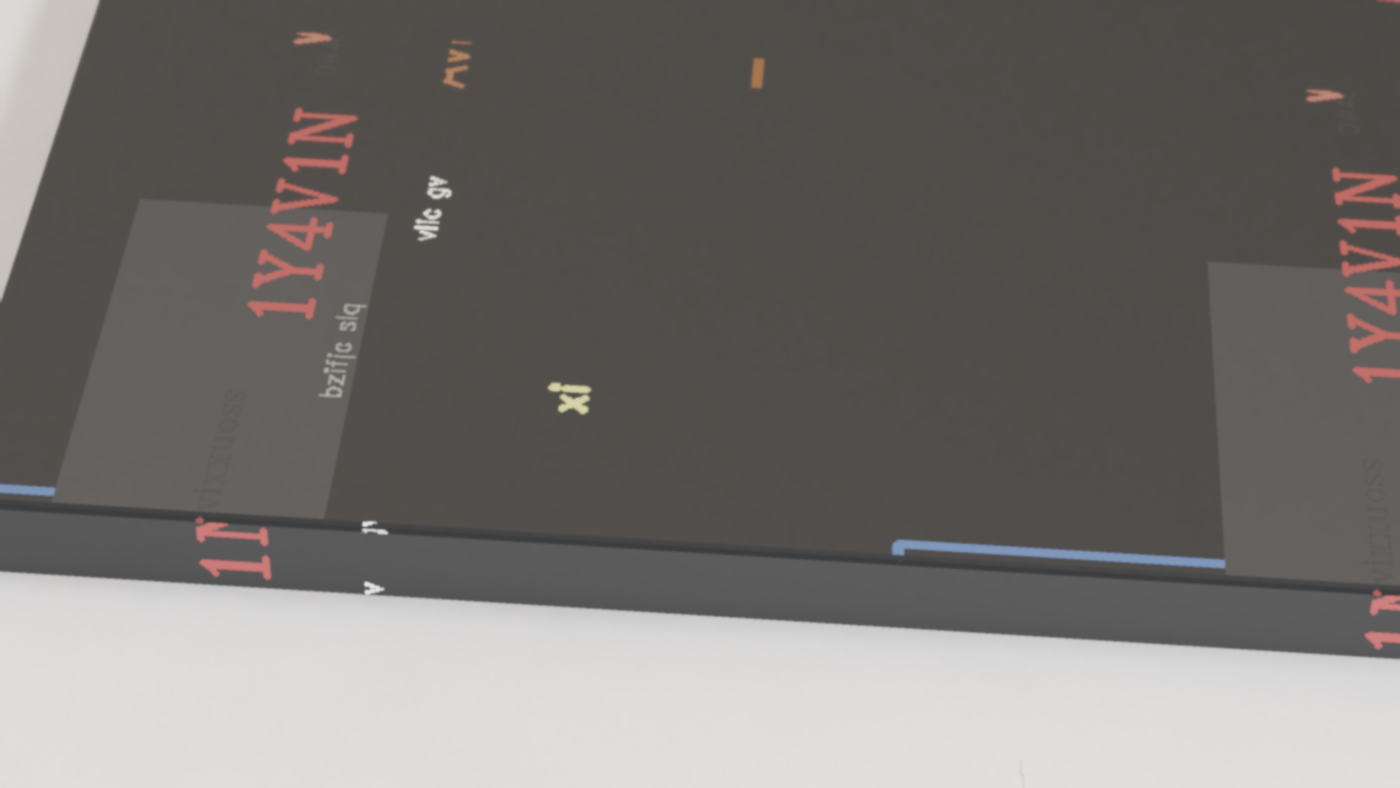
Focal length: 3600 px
### Please compute the straight-line distance between the spot at pixel (1028, 2) and the spot at pixel (465, 500). In cm, please. Number only.
14.0

### please estimate depth for the spot at pixel (833, 369)
In cm, please. Number only.
49.3

### The spot at pixel (1028, 2) is how far from the camera? In cm, please. Number only.
55.8

### Tell me the distance from the viewpoint to the spot at pixel (403, 46). In cm, please. Number only.
54.6

### If I'm looking through this camera, how far away is the spot at pixel (497, 128)? In cm, please. Number only.
53.2

### Find the distance between the spot at pixel (465, 500) and the camera. In cm, please. Number only.
47.3

